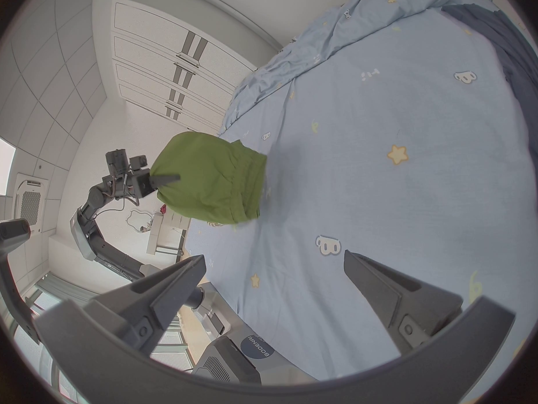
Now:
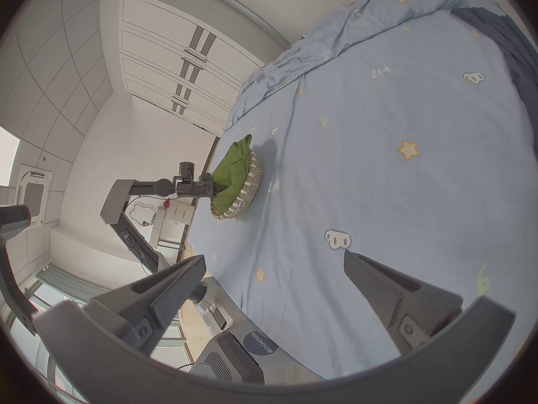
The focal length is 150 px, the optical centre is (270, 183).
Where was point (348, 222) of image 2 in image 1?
[338, 228]
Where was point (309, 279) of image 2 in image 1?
[302, 285]
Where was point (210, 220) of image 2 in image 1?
[206, 226]
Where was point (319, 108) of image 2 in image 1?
[309, 113]
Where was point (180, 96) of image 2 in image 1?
[174, 101]
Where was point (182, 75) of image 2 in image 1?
[175, 80]
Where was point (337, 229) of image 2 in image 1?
[328, 235]
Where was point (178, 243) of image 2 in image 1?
[176, 248]
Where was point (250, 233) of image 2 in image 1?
[244, 239]
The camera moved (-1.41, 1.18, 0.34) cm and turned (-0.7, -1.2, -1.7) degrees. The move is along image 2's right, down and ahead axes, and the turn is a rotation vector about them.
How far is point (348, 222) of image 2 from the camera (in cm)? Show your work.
In image 1: (338, 228)
Lens distortion: too large to triangulate
Depth ≈ 24.1 cm
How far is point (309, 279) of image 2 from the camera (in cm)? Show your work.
In image 1: (302, 285)
Lens distortion: too large to triangulate
Depth ≈ 25.3 cm
